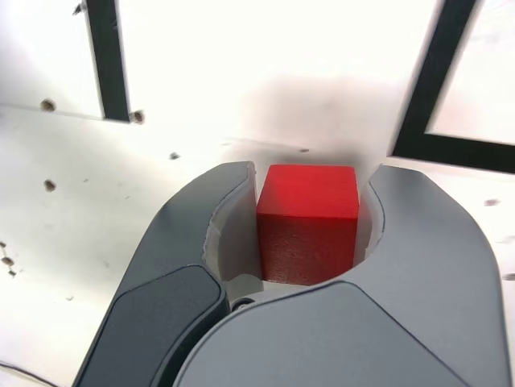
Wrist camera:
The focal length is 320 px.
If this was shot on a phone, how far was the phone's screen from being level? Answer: 31 deg
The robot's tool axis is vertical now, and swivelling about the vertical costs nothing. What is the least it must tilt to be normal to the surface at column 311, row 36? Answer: 0 deg
